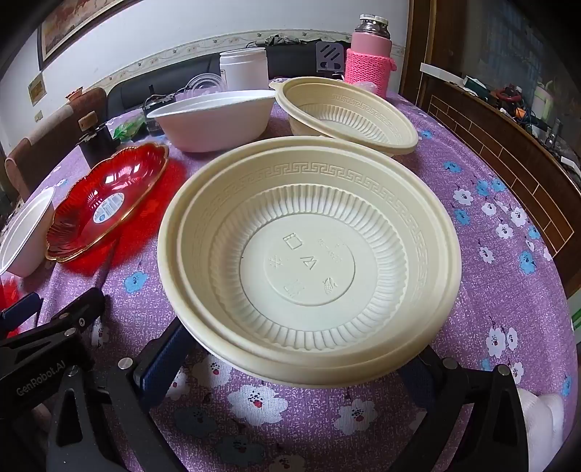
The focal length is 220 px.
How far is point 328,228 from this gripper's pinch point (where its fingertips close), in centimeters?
6.1

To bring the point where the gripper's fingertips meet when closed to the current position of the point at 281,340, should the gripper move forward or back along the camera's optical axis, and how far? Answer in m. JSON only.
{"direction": "back", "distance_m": 0.024}

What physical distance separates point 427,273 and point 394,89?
5.908 ft

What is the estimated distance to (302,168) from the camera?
14.5 cm

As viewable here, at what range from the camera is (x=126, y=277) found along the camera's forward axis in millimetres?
128

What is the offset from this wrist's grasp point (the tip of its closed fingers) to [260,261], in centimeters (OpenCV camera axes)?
(-1.7, -3.0, 0.5)

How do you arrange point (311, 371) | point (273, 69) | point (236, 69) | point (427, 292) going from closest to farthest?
point (311, 371)
point (427, 292)
point (236, 69)
point (273, 69)

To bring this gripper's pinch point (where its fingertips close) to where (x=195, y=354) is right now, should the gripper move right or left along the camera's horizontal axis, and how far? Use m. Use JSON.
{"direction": "left", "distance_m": 0.049}

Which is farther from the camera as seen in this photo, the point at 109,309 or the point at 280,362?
the point at 109,309

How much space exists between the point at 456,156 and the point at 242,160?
11.13 inches

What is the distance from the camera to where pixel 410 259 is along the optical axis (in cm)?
11.2

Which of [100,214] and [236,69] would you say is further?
[236,69]

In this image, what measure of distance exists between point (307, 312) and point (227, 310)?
4.1 cm

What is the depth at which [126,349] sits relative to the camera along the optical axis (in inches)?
3.87

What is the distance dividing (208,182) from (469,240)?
0.667 feet

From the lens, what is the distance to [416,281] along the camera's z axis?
0.10m

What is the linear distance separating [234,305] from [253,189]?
75mm

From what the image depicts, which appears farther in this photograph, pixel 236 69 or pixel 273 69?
pixel 273 69

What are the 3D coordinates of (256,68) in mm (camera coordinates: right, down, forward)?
(-50, -302, 276)

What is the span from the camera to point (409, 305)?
0.09 meters

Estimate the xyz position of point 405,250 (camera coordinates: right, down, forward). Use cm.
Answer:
(6.9, 0.0, 11.8)

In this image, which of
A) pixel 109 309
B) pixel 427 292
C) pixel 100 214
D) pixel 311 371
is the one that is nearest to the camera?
pixel 311 371

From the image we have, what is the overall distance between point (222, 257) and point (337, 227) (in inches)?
3.03

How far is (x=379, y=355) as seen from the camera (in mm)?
65

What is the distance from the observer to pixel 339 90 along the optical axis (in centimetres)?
20.9

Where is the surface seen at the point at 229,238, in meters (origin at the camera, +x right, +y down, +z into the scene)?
(-0.036, -0.007, 0.134)

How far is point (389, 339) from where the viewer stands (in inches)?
2.80
